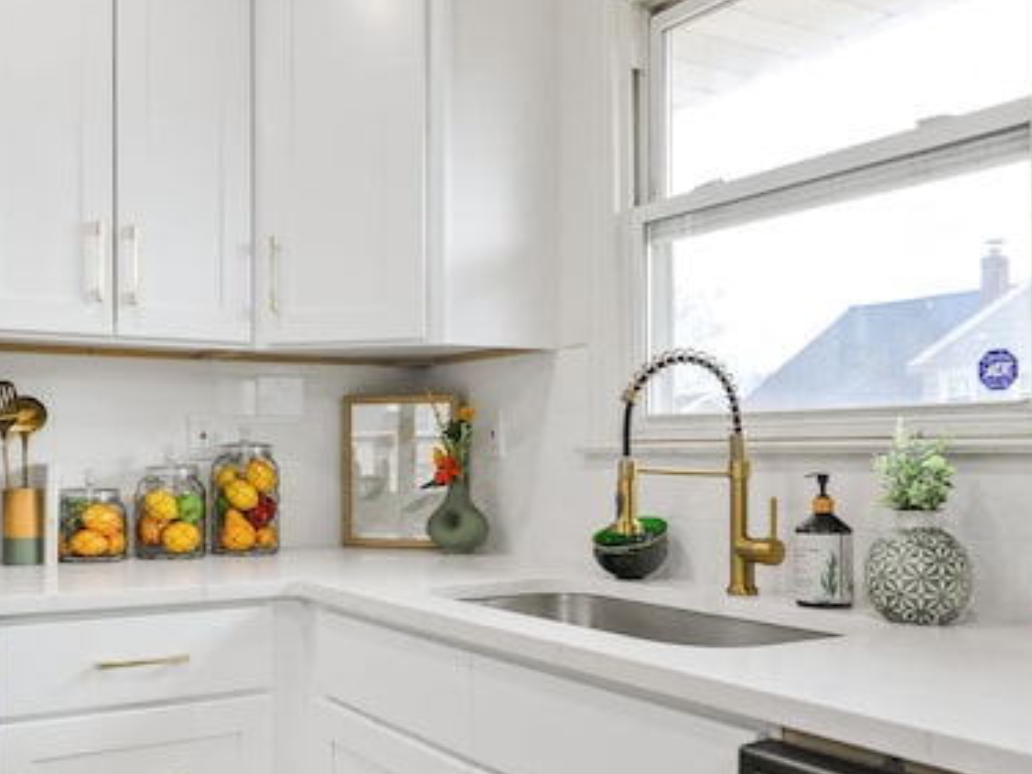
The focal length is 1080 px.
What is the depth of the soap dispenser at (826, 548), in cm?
167.1
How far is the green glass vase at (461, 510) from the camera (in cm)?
255.9
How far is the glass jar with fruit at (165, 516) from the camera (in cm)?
252.0
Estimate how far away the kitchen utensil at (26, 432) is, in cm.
241.2
